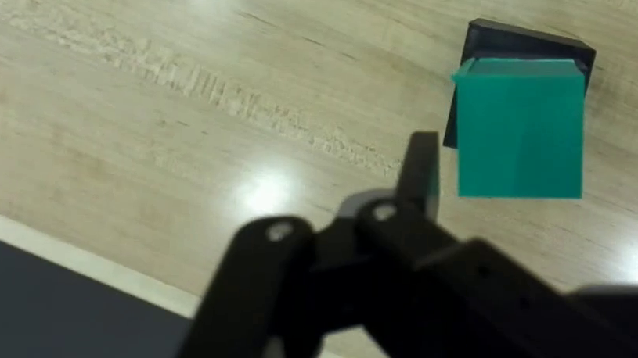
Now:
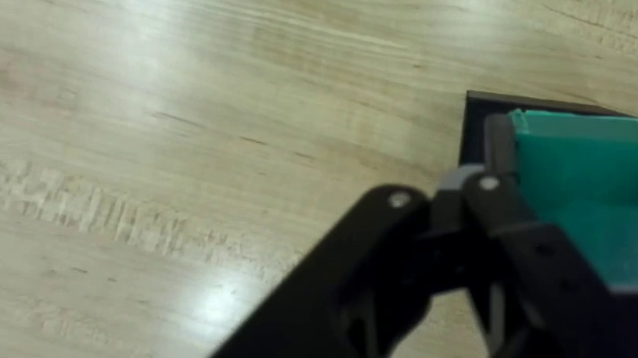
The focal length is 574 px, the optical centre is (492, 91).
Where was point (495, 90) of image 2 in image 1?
[498, 20]
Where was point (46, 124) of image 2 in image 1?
[163, 13]
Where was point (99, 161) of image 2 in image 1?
[200, 45]
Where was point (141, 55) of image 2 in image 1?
out of view
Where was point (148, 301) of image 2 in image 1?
[230, 152]
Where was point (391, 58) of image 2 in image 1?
out of view
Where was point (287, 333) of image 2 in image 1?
on the gripper
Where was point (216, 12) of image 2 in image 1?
out of view
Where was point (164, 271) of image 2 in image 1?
[243, 131]
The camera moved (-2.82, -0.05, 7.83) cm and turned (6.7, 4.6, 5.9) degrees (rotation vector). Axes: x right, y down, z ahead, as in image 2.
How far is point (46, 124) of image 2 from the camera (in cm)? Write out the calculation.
Match in image 1: (163, 13)
Lens distortion: small
With the camera's turn undone = (163, 13) rotated by (-6.7, -4.6, -5.9) degrees = (98, 116)
Disparity in x = 98 − 46 = 52 px
Pixels from centre = 98 − 492 = -394 px
Depth = (focal length × move right − pixels from centre × move ahead) / disparity = (574 × (-2.82) − (-394) × 7.83) / 52 = (-1618.68 − (-3085.02)) / 52 = 1466.34 / 52 = 28.2 cm
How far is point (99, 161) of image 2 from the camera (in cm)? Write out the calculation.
Match in image 1: (200, 45)
Lens distortion: small
With the camera's turn undone = (200, 45) rotated by (-6.7, -4.6, -5.9) degrees = (139, 146)
Disparity in x = 139 − 99 = 40 px
Pixels from centre = 139 − 492 = -353 px
Depth = (focal length × move right − pixels from centre × move ahead) / disparity = (574 × (-2.82) − (-353) × 7.83) / 40 = (-1618.68 − (-2763.99)) / 40 = 1145.31 / 40 = 28.6 cm
